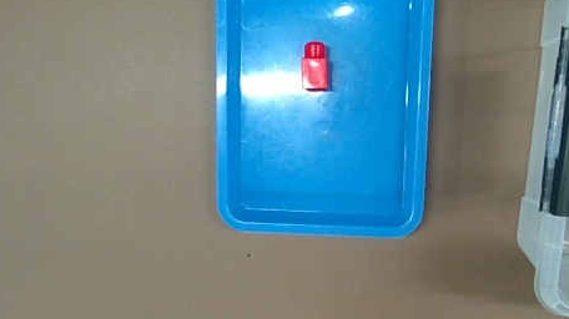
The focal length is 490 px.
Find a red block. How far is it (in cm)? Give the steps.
Position in the image: (316, 66)
Endpoints: (315, 41), (315, 91)
Size in pixels = 91 - 41 = 50 px
Real size ≈ 6.0 cm
Depth = focal length * real size / size in pixels = 490 * 6.0 / 50 = 58.8 cm
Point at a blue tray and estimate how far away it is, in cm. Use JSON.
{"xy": [230, 104], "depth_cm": 61.0}
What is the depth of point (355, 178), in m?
0.638
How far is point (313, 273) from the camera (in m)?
0.661
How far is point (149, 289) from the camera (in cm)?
67.5
